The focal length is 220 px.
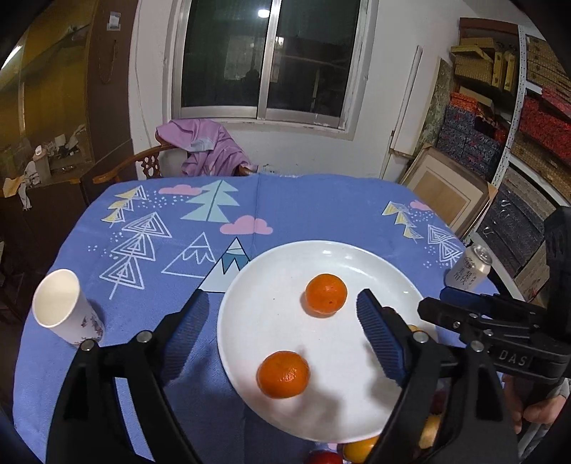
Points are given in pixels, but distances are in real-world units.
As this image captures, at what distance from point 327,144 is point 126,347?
1399 mm

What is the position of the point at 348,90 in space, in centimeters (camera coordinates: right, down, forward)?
(42.1, -92.4, 113.5)

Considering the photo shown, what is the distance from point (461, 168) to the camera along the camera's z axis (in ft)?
3.061

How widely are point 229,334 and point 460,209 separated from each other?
4.236 ft

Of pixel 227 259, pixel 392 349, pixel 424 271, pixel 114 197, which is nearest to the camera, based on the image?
pixel 392 349

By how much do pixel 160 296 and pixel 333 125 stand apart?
141.4 cm

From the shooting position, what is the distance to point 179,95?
103.0 centimetres

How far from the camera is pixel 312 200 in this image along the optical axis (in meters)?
0.454

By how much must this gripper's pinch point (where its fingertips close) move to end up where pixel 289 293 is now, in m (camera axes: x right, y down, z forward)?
(0.009, 0.037, 0.136)

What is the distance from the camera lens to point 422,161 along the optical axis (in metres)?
1.217

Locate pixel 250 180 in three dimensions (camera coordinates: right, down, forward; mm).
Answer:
(-72, -122, 477)

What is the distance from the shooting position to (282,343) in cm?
21.5

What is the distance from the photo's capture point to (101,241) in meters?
0.285

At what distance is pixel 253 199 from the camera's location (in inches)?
16.74

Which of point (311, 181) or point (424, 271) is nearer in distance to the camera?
point (424, 271)

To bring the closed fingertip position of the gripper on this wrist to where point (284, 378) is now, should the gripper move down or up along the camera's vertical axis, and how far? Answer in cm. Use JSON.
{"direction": "down", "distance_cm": 8.1}

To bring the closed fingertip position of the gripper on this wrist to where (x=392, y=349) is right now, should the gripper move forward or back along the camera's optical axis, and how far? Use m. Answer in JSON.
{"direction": "back", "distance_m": 0.060}

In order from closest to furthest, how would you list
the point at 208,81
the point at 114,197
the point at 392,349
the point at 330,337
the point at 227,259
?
1. the point at 392,349
2. the point at 330,337
3. the point at 227,259
4. the point at 114,197
5. the point at 208,81

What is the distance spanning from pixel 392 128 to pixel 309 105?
0.576 m

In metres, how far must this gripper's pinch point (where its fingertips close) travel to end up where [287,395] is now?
0.099

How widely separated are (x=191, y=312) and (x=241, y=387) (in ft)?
0.359

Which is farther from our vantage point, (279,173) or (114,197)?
(279,173)

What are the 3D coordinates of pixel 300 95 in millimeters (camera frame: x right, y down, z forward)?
(111, -871, 1164)

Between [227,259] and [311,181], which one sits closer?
[227,259]

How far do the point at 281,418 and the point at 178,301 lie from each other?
0.594 feet

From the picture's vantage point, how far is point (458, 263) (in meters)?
0.288

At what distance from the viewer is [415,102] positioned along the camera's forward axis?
3.468 ft
